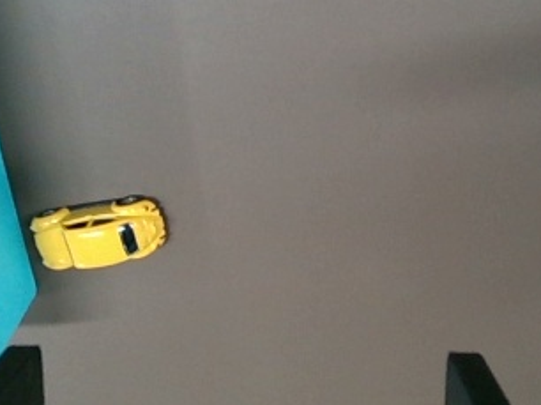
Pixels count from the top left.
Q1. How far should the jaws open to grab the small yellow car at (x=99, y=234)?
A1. Approximately 5.2 cm.

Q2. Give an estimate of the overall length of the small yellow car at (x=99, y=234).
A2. Approximately 10.4 cm.

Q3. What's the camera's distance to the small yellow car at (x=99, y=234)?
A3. Approximately 52.0 cm.

